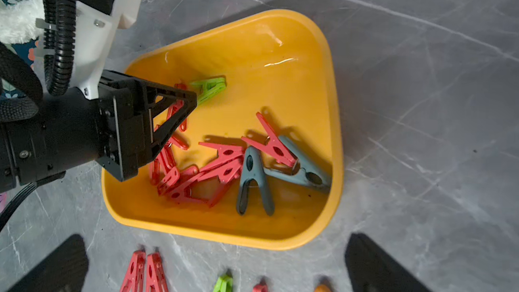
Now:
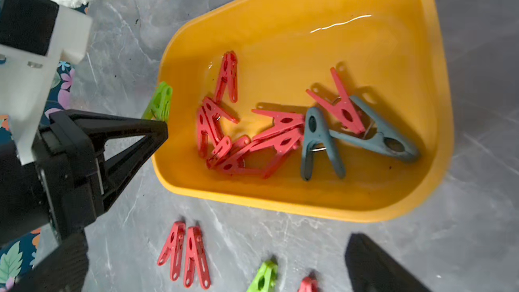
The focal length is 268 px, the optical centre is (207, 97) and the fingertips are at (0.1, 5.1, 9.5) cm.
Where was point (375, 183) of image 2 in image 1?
[298, 208]
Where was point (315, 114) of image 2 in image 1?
[252, 153]
